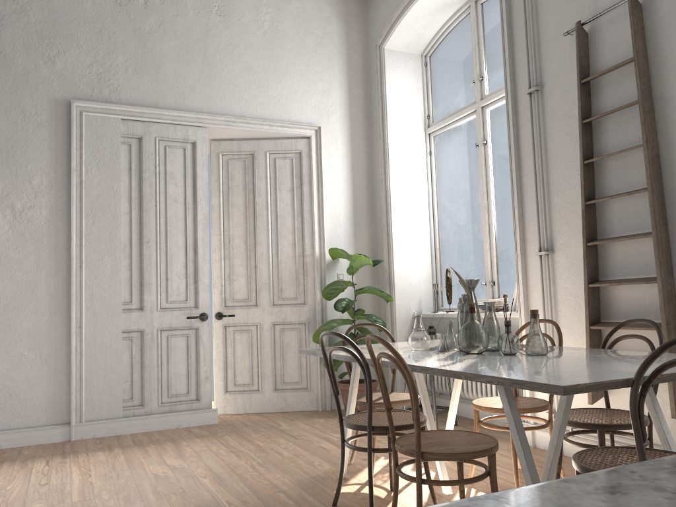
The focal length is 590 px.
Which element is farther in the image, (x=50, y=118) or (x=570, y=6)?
(x=50, y=118)

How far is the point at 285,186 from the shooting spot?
6090mm

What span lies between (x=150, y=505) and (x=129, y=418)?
6.86 ft

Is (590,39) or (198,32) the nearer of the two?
(590,39)

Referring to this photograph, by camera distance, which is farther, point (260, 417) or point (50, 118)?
point (260, 417)

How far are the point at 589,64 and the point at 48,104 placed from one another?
4338mm

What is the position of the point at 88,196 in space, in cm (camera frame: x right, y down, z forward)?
(-220, -55, 515)

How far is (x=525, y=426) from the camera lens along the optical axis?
423 centimetres

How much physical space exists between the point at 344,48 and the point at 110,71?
246cm

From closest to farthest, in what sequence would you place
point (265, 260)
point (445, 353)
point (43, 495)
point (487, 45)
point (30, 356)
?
point (445, 353) < point (43, 495) < point (30, 356) < point (487, 45) < point (265, 260)

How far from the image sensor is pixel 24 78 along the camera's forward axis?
5.03 meters

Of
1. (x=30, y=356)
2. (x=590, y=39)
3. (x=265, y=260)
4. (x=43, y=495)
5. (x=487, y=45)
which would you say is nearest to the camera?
(x=43, y=495)

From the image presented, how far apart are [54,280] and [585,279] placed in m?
4.17

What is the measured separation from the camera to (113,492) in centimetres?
344

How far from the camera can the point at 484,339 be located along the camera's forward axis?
2861 millimetres

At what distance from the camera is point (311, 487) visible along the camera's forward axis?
11.1 feet

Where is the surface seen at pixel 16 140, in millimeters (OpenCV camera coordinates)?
(-2720, -996, 4958)

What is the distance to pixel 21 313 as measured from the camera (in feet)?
15.9

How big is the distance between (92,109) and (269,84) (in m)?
1.73

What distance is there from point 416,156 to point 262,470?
3.68 meters

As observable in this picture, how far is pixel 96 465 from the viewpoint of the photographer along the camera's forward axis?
4.08m

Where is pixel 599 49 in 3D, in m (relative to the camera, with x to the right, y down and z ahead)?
(1.64, -1.31, 3.66)

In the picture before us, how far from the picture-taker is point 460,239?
19.0 ft
